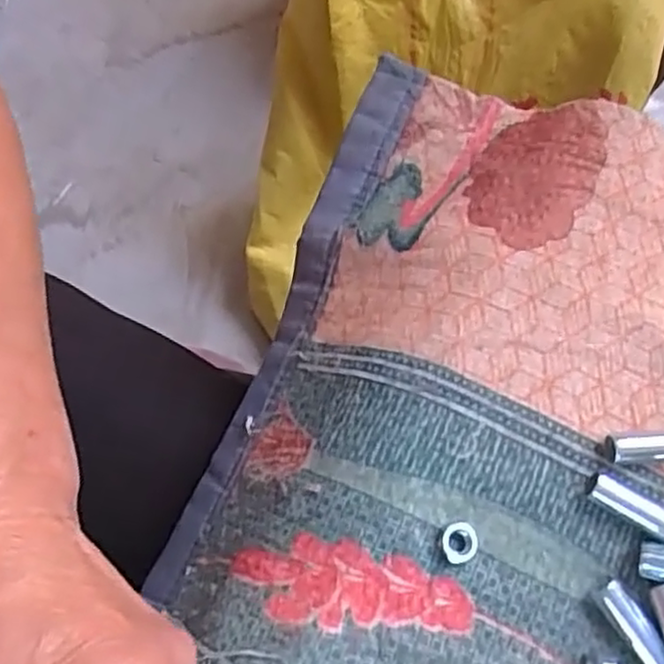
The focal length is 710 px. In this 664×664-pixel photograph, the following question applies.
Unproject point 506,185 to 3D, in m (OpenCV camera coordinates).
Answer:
(0.078, -0.065, 0.308)

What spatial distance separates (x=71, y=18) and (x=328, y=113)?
40.9 centimetres

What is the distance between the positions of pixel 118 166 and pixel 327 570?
0.672 meters

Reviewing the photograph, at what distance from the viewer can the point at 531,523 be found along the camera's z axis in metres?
0.265

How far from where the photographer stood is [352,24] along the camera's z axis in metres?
0.603

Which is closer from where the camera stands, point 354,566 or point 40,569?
point 40,569

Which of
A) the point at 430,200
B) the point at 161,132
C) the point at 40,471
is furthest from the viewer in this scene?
the point at 161,132

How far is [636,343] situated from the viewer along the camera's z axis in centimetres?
27.7

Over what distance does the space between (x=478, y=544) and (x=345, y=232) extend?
0.491 feet

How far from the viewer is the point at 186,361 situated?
0.411 m

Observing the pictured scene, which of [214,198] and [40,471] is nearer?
[40,471]

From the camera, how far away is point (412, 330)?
0.289 m

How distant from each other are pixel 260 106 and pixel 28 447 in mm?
677

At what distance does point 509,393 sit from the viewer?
275 millimetres

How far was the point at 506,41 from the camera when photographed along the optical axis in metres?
0.591

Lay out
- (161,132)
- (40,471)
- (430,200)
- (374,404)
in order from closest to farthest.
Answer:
(40,471), (374,404), (430,200), (161,132)

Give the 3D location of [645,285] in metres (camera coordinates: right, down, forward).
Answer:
(0.130, -0.019, 0.285)

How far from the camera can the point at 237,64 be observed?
0.839 m

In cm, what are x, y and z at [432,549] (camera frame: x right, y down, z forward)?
(3.6, 7.8, 25.9)

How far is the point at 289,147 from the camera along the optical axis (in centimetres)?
68.2

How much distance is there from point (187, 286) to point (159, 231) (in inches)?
3.02

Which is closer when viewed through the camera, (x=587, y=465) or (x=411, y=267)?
(x=587, y=465)
